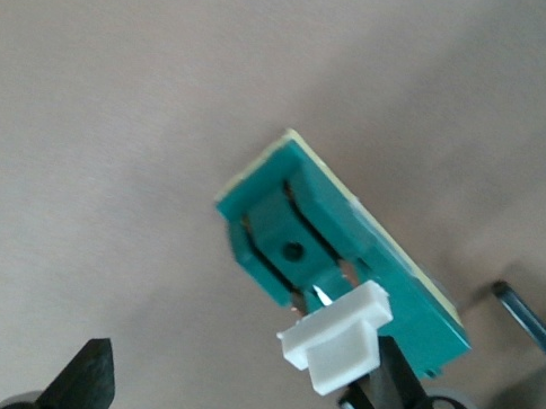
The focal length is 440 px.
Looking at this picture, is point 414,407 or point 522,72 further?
point 522,72

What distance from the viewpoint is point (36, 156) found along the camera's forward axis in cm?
20.4

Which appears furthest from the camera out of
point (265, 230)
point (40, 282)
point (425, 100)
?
point (40, 282)

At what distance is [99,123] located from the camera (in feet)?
0.641

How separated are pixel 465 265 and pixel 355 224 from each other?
72 millimetres

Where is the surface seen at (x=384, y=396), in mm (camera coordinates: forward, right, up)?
(132, 33, -57)

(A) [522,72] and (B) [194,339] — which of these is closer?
(A) [522,72]

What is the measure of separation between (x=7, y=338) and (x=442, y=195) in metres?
0.242

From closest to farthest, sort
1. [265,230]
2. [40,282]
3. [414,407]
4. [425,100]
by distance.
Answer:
[414,407] → [265,230] → [425,100] → [40,282]

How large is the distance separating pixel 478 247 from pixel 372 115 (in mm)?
79

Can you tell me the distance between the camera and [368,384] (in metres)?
0.222

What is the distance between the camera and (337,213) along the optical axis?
0.516 feet

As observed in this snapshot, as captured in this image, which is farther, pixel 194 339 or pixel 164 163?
pixel 194 339

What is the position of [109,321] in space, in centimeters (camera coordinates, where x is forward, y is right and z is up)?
(23.3, -8.6, -6.2)

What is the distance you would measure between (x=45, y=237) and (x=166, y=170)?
0.075 metres

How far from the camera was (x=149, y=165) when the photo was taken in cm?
20.0

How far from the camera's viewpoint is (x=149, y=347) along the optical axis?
236 mm

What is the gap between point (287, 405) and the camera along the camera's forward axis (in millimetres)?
241

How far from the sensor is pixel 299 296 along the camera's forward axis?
16.5cm

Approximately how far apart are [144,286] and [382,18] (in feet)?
0.550

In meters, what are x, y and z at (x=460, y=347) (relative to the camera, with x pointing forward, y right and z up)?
(0.185, 0.079, -0.060)

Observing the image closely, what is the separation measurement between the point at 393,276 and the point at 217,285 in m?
0.088

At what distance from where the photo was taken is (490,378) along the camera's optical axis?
224 mm
